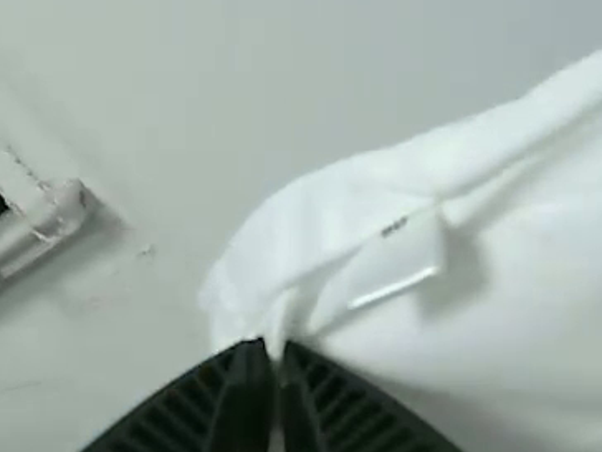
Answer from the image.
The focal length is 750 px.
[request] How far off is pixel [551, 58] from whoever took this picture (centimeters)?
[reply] 52.1 cm
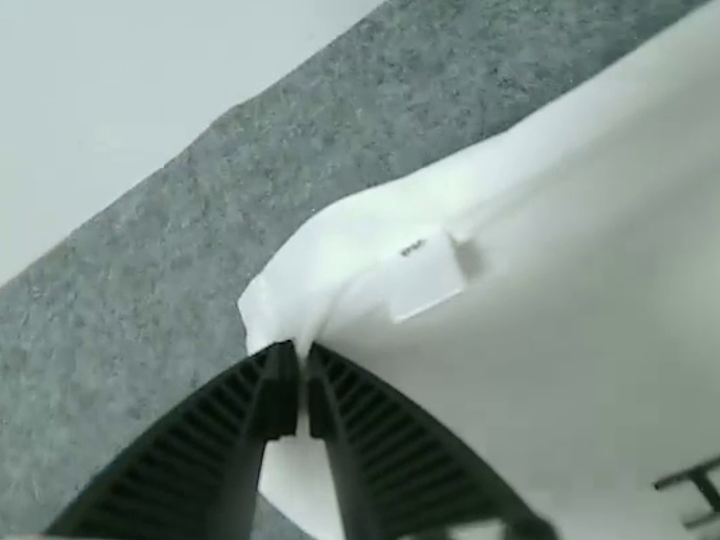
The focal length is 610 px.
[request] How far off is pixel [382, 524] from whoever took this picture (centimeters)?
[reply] 8.3 cm
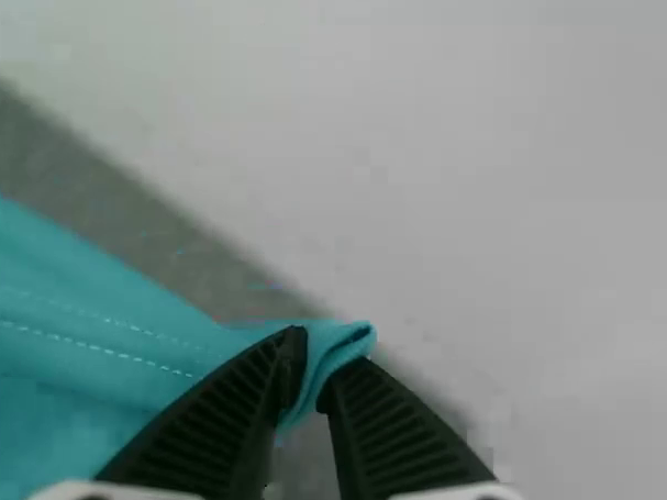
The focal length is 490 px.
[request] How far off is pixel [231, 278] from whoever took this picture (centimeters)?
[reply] 54.9 cm
